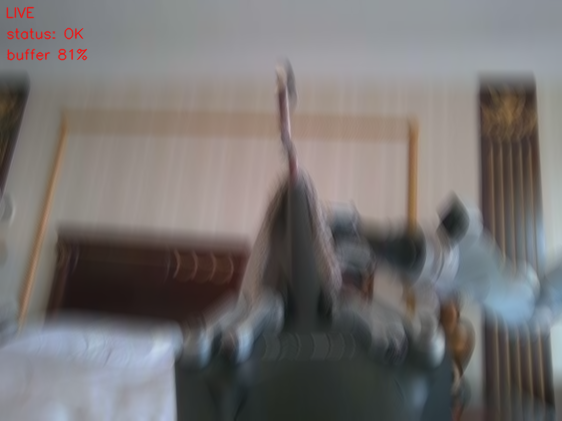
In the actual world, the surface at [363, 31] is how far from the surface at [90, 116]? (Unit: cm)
roughly 191 centimetres
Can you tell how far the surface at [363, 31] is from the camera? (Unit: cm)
roughly 208 centimetres
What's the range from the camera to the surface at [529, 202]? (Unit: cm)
roughly 188 centimetres
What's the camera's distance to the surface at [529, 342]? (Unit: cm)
roughly 173 centimetres
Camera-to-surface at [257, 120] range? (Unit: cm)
roughly 222 centimetres
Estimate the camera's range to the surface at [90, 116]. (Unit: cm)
roughly 240 centimetres
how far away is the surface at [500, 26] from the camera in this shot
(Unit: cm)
roughly 196 centimetres
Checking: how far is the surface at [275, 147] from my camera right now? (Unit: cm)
roughly 217 centimetres
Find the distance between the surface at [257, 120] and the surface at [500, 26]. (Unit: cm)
roughly 150 centimetres
